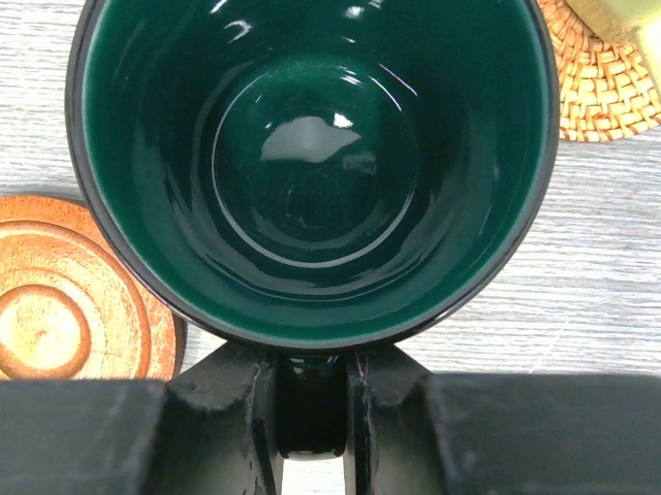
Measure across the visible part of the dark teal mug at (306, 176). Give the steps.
Physical size ≈ 8.9 cm
Edges: (77, 176), (548, 176)
Size in pixels = 548 − 77 = 471 px
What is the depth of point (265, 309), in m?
0.104
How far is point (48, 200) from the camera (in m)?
0.164
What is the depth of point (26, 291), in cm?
17.0
